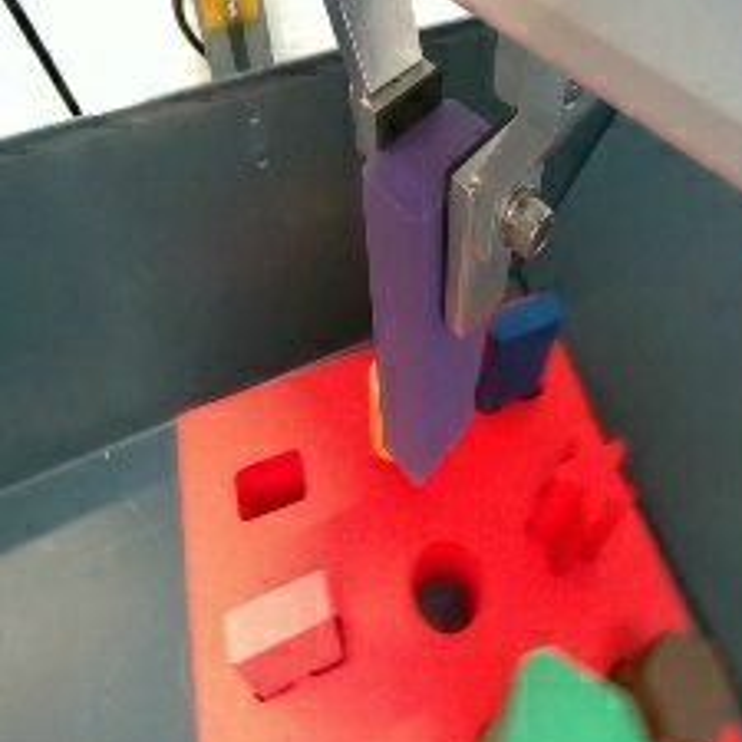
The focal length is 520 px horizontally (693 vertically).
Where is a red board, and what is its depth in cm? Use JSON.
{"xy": [410, 704], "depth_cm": 23.3}
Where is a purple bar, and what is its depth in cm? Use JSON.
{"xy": [430, 377], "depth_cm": 16.7}
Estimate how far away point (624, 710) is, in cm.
14.2
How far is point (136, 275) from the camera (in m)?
0.296
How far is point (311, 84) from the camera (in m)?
0.286
